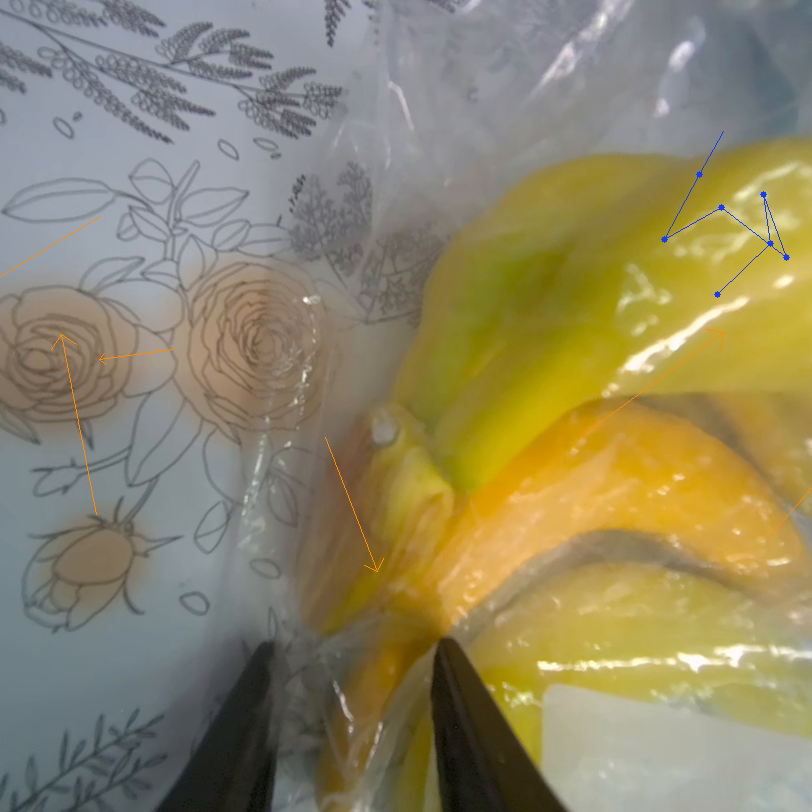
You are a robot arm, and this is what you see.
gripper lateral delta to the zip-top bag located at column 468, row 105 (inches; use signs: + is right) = 1.5
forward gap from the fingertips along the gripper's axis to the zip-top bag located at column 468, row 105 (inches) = 4.5
